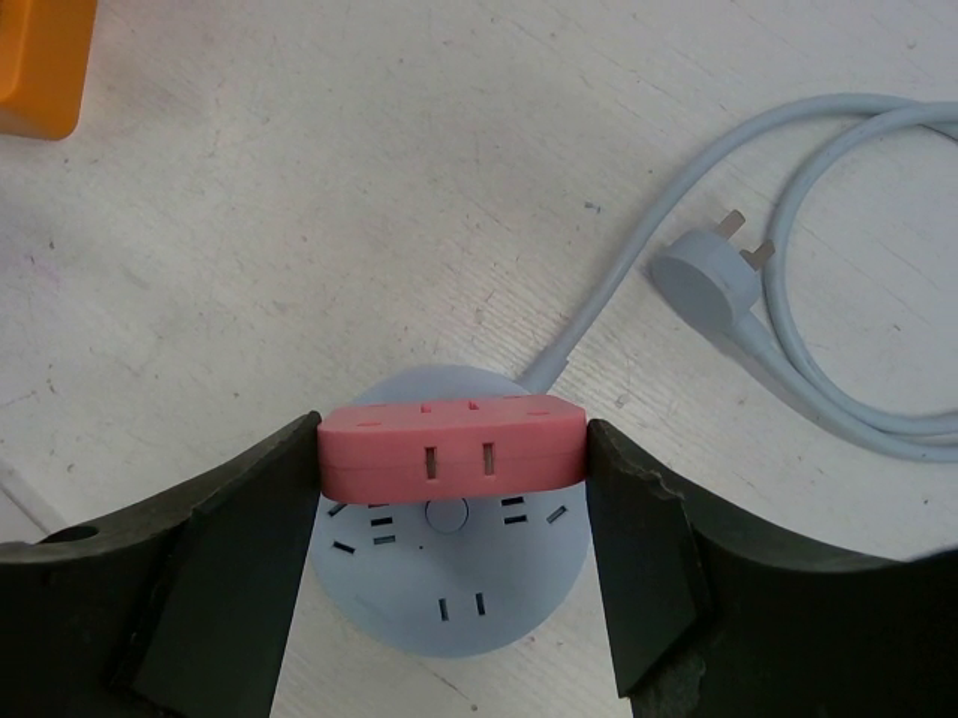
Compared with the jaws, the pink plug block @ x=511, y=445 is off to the right.
